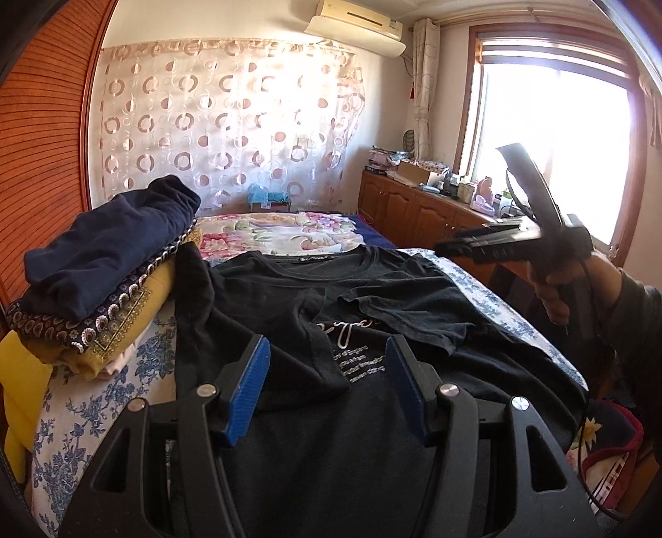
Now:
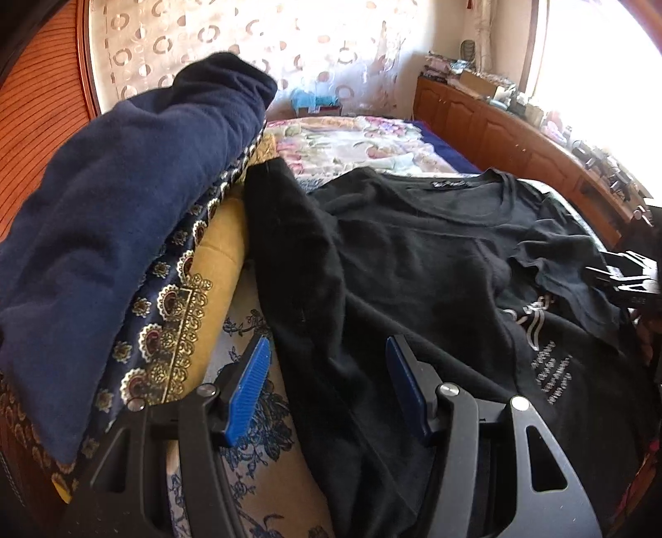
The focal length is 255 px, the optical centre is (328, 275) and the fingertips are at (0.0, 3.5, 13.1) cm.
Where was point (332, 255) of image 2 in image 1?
[209, 288]
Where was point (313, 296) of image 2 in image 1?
[196, 305]
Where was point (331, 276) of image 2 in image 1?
[206, 298]
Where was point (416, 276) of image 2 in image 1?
[259, 306]
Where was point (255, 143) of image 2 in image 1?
[186, 233]
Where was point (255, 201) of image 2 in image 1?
[179, 262]
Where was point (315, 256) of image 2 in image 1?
[201, 289]
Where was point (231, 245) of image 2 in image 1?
[165, 280]
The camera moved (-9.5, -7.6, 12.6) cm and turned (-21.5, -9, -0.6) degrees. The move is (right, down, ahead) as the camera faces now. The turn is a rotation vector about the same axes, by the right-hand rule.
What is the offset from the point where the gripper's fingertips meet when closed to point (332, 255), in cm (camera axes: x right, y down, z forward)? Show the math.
Match in image 1: (209, 288)
Lens distortion: too large to triangulate
Estimated depth ≈ 14.3 cm
Right of the camera = (x - centre x) × depth / focal length = (332 - 328) × 14.3 / 255 = 0.2 cm
Down from the camera = (y - centre y) × depth / focal length = (255 - 275) × 14.3 / 255 = -1.1 cm
Offset = (right, down, depth) - fingertips = (0.2, -1.1, 14.3) - (0.0, 3.5, 13.1) = (0.2, -4.6, 1.2) cm
Would closing now pinch that exact spot? no
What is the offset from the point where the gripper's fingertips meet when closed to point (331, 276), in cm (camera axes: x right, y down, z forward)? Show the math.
Match in image 1: (206, 298)
Lens distortion: too large to triangulate
Estimated depth ≈ 13.9 cm
Right of the camera = (x - centre x) × depth / focal length = (331 - 328) × 13.9 / 255 = 0.2 cm
Down from the camera = (y - centre y) × depth / focal length = (276 - 275) × 13.9 / 255 = 0.1 cm
Offset = (right, down, depth) - fingertips = (0.2, 0.1, 13.9) - (0.0, 3.5, 13.1) = (0.2, -3.4, 0.8) cm
Would closing now pinch that exact spot? no
